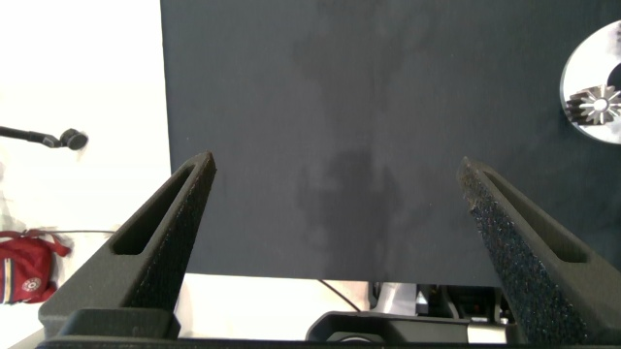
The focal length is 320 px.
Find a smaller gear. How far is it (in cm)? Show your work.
Pixel: (594, 106)
Edges: (593, 87), (593, 124)
Apparent size = 124 - 87 = 37 px
Real size ≈ 4.2 cm
Depth = focal length · real size / apparent size = 320 · 4.2 / 37 = 36.3 cm
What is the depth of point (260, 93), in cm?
43.9
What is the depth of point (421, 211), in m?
0.42
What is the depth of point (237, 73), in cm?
44.2
